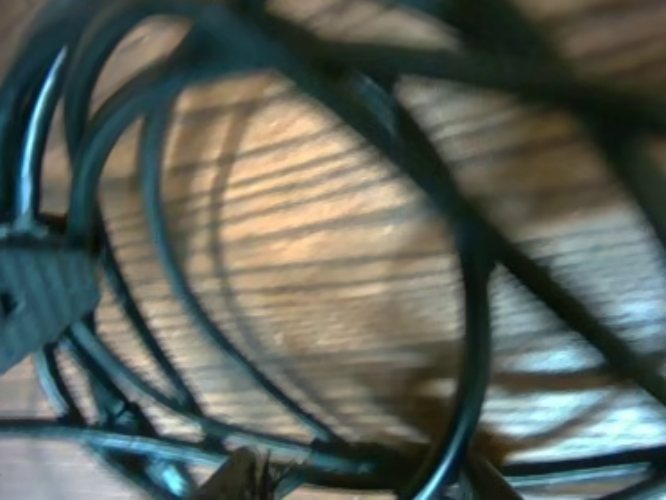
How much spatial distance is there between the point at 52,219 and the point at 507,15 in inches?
4.10

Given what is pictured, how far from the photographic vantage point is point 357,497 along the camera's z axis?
0.170 m

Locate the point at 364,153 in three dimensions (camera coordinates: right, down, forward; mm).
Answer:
(7, -21, 129)

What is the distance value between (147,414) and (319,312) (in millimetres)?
86

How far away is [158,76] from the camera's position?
13.6 centimetres

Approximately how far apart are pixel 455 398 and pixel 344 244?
0.152 feet

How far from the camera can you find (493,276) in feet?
0.415

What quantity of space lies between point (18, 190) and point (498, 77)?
0.103 metres

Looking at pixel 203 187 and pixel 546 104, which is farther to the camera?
pixel 203 187

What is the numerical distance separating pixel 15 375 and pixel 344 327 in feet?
0.491

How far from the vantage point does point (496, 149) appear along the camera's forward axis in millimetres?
116

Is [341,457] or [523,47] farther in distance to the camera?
[341,457]

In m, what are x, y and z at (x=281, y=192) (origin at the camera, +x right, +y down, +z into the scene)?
(-0.012, -0.014, 0.143)

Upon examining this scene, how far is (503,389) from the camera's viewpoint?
13.6cm

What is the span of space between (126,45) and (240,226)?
0.168ft

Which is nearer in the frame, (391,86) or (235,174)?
(391,86)

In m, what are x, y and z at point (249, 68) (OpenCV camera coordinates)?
(-0.018, -0.039, 0.128)

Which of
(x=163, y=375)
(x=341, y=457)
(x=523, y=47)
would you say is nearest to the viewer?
(x=523, y=47)

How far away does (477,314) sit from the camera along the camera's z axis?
0.130m

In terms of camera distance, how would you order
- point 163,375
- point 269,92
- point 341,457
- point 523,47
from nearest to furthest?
point 523,47
point 269,92
point 341,457
point 163,375

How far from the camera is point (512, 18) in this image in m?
0.106

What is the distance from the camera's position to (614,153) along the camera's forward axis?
0.106 metres

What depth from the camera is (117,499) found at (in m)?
0.232
